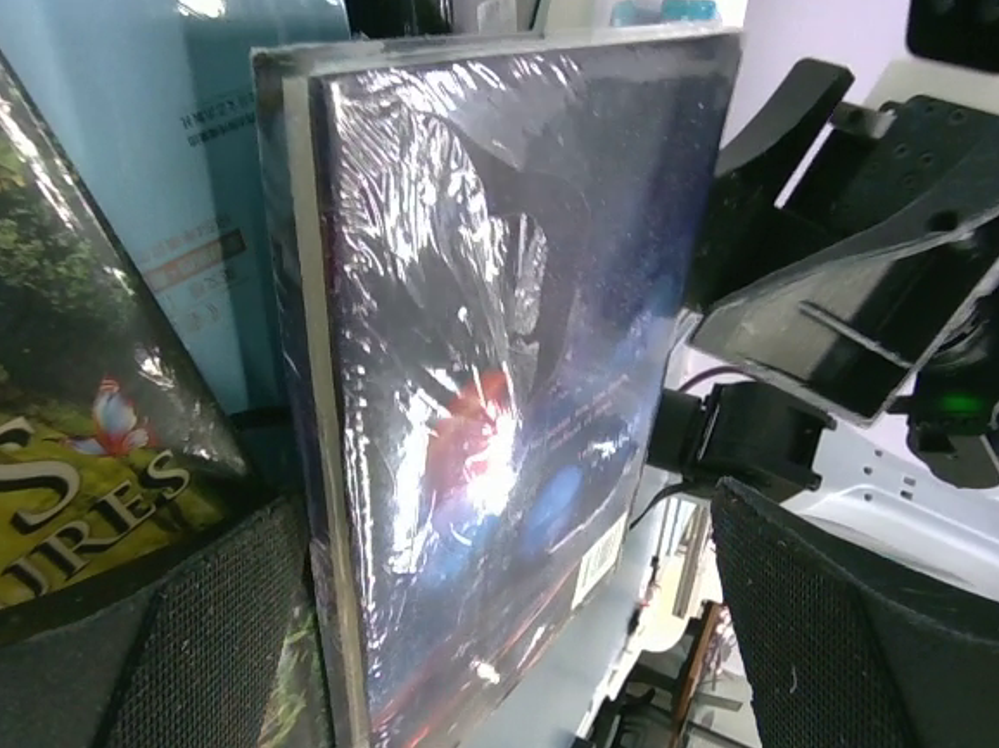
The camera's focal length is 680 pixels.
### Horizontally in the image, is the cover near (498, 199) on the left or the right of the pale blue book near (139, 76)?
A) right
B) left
A) right

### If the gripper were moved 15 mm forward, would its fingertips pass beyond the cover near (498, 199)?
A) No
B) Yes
A) No

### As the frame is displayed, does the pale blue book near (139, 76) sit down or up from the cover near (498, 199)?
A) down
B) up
B) up

